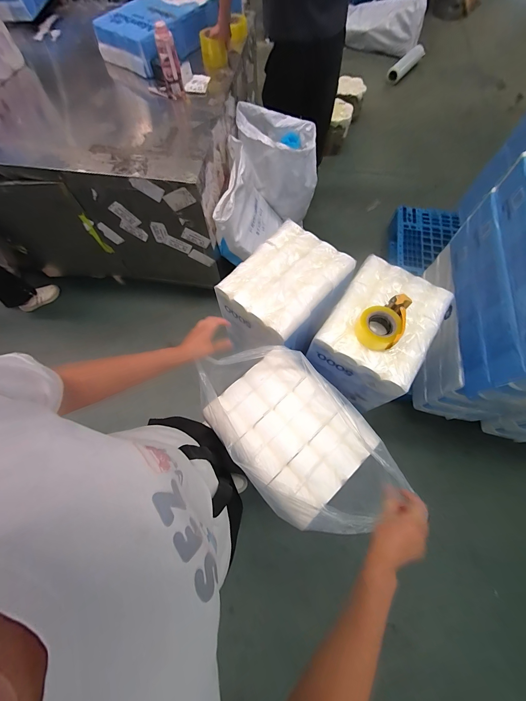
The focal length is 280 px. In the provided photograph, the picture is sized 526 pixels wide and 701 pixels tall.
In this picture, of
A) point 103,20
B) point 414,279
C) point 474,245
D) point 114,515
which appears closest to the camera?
point 114,515

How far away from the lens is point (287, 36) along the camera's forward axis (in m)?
1.244

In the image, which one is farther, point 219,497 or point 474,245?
point 474,245

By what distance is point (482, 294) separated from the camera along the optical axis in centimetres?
96.3

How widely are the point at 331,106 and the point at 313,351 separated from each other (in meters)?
1.436

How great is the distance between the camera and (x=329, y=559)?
41.57 inches

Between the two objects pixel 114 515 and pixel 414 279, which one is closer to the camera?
pixel 114 515

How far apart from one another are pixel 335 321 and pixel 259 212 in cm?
96.9

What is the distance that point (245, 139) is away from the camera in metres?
1.401

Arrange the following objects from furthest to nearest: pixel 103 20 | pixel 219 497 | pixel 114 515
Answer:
pixel 103 20, pixel 219 497, pixel 114 515

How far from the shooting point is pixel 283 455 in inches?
27.88

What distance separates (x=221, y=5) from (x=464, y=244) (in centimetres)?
141.4

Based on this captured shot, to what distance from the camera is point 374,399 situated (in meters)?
0.914

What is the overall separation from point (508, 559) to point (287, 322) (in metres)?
1.666

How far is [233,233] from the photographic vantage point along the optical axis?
1.388m

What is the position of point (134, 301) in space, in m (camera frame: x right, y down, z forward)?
(-0.851, -0.324, 1.819)

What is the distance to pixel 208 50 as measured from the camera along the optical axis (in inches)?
50.32

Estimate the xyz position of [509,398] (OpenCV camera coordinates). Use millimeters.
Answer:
(786, 152, 886)

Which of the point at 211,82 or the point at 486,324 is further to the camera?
the point at 211,82

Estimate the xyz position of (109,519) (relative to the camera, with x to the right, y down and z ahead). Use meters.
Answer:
(-0.125, 0.137, 0.224)

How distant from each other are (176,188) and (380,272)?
0.821 metres

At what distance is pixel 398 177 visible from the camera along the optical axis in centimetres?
210.7

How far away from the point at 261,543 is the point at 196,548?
113.1 centimetres
